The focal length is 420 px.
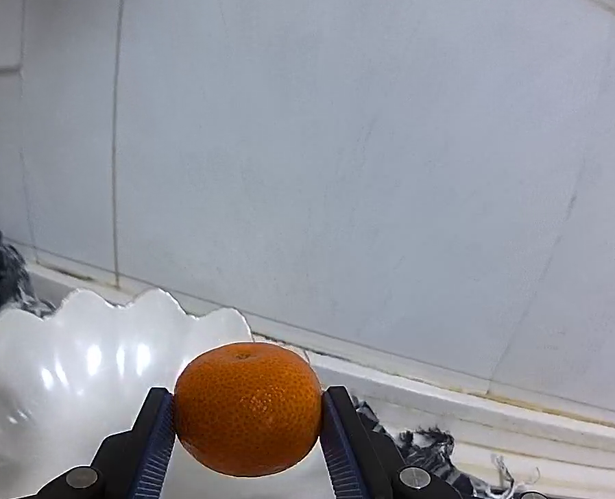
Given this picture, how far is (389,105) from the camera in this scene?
251 millimetres

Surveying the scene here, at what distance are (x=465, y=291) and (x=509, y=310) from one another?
0.130 ft

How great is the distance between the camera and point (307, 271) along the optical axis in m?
0.31

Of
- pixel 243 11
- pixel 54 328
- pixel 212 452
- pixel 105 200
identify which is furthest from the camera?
pixel 105 200

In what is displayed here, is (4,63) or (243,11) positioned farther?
(4,63)

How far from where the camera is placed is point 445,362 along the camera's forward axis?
0.32 metres

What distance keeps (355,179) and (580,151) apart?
158 mm

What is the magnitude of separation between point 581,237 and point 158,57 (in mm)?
321

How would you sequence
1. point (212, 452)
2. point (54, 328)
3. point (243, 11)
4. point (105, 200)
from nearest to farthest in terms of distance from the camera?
point (212, 452) → point (243, 11) → point (54, 328) → point (105, 200)

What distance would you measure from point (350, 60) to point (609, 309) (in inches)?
10.46

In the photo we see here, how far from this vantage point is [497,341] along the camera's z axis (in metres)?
0.30

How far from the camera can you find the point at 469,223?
271 mm

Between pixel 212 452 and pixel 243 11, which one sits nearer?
pixel 212 452

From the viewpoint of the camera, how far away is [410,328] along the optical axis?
0.31 m

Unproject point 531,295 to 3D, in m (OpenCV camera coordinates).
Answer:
(0.168, 0.030, 0.282)

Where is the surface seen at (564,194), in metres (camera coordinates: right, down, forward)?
(0.176, -0.040, 0.247)

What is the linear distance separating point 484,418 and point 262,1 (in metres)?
0.36

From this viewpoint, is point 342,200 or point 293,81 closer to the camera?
point 293,81

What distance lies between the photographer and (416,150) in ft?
0.85

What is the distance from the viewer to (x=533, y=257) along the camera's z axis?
27.0 cm

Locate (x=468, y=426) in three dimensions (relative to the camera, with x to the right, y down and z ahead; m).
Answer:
(0.144, 0.148, 0.324)

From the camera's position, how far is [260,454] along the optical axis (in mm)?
101

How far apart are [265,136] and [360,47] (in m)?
0.09
